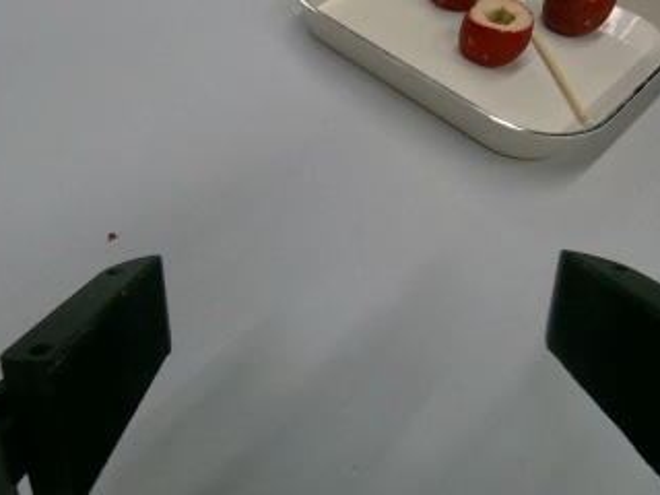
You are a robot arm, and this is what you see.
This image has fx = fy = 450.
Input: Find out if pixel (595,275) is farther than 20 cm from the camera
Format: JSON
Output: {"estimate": false}
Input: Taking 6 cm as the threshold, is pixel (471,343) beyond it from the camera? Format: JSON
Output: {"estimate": true}
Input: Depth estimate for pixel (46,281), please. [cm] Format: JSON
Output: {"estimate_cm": 13.5}
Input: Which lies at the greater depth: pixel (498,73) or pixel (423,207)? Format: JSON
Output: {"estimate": "pixel (498,73)"}
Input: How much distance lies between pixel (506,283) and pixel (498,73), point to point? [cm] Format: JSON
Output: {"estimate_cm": 10.6}
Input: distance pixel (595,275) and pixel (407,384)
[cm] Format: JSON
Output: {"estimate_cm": 6.0}
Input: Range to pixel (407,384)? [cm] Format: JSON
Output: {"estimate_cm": 12.5}
